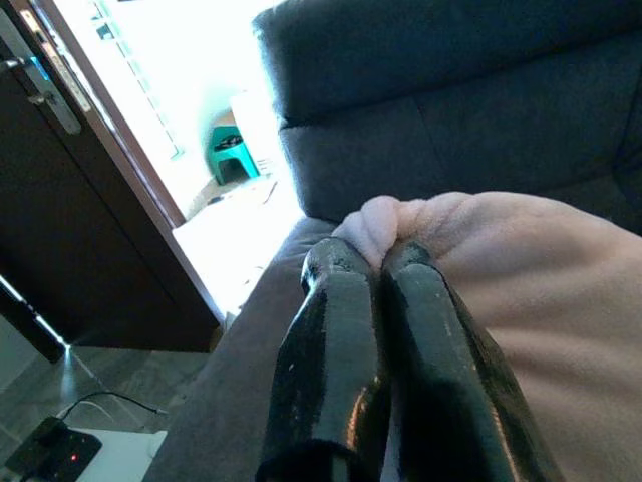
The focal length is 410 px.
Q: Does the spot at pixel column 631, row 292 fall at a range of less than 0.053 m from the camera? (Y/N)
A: N
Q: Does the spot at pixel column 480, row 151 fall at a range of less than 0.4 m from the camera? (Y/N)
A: N
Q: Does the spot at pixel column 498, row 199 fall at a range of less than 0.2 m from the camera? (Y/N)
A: Y
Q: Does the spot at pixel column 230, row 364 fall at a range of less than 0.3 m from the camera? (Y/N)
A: N
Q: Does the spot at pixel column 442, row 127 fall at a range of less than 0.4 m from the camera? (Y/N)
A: N
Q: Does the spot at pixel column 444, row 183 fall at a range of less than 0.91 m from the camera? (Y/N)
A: Y
